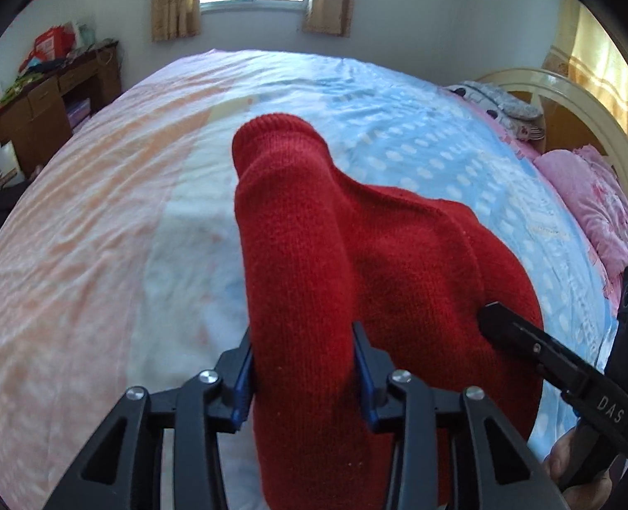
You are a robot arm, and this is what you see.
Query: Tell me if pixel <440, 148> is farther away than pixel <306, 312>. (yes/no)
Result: Yes.
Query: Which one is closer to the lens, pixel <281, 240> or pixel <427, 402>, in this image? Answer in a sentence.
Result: Pixel <427, 402> is closer to the camera.
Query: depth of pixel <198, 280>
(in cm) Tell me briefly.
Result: Looks like 19.3 cm.
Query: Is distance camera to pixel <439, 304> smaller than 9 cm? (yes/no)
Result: No.
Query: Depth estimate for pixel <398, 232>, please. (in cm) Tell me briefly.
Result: Approximately 15.3 cm.
